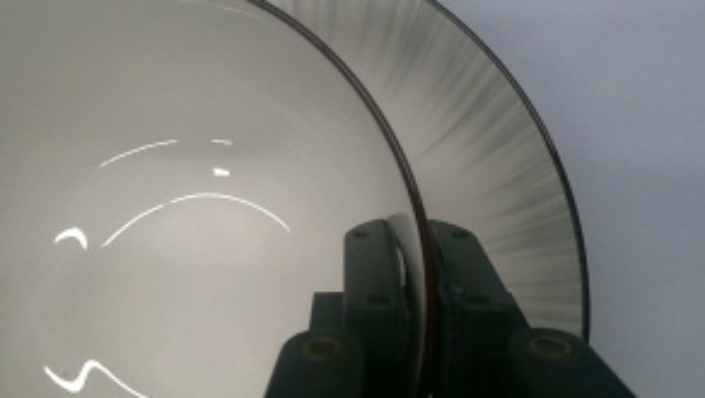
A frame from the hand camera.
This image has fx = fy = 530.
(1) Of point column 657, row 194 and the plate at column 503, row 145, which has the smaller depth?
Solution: The plate at column 503, row 145.
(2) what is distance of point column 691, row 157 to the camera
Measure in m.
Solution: Close to 0.147 metres.
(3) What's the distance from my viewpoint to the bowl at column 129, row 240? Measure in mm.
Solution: 119 millimetres, roughly.
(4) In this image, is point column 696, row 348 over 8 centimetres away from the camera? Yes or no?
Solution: yes
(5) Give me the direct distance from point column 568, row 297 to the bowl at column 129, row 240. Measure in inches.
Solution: Just about 3.9 inches.
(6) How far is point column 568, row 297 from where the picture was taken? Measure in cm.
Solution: Approximately 11.3 centimetres.
